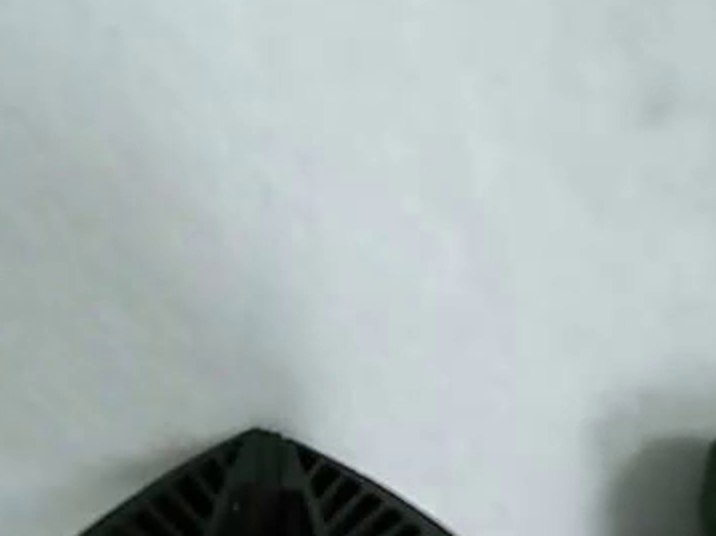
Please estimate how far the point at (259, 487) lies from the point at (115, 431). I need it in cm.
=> 3.0 centimeters.
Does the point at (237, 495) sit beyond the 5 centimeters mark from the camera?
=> Yes.
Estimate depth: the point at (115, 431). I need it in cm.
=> 13.3 centimeters.
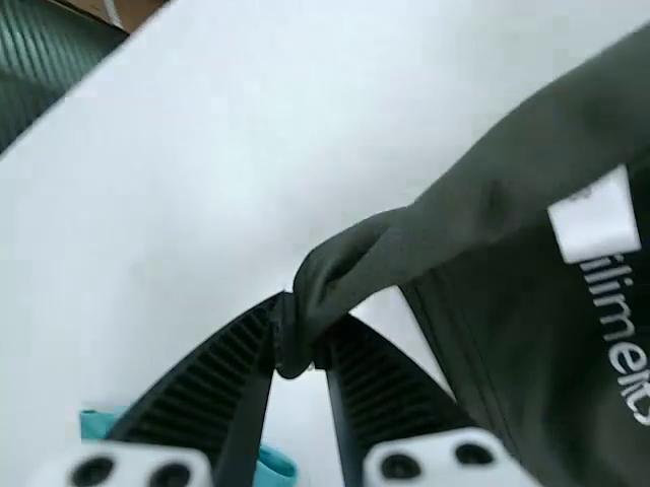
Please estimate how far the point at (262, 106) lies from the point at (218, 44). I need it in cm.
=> 4.7 centimeters.
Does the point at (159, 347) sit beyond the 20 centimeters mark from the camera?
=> Yes.
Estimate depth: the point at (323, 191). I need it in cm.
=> 25.2 centimeters.
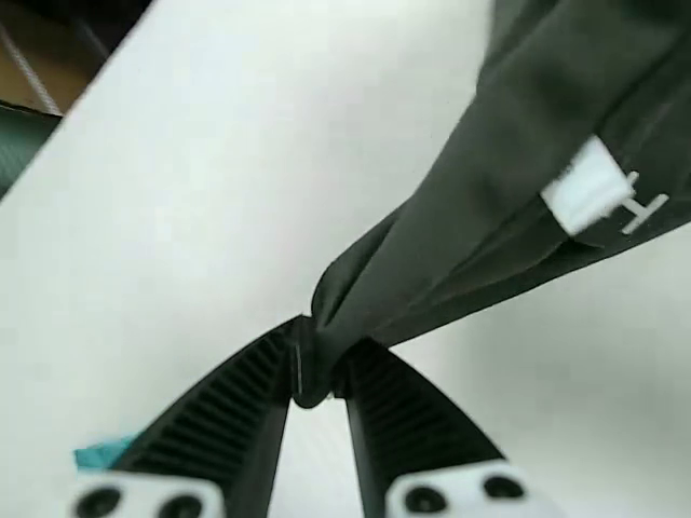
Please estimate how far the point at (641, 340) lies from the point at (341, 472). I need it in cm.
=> 19.6 centimeters.
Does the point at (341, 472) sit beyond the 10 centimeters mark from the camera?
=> Yes.
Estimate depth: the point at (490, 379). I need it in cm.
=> 29.3 centimeters.
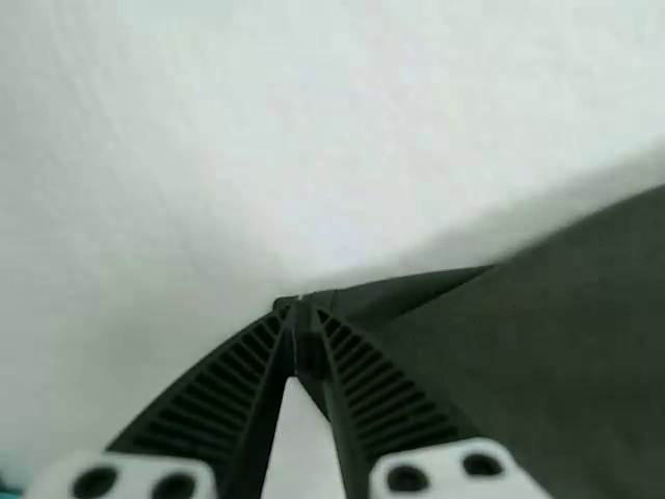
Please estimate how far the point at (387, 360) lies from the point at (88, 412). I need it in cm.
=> 9.2 centimeters.
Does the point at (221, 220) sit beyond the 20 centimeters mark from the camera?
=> No.
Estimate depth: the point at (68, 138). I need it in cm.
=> 11.0 centimeters.
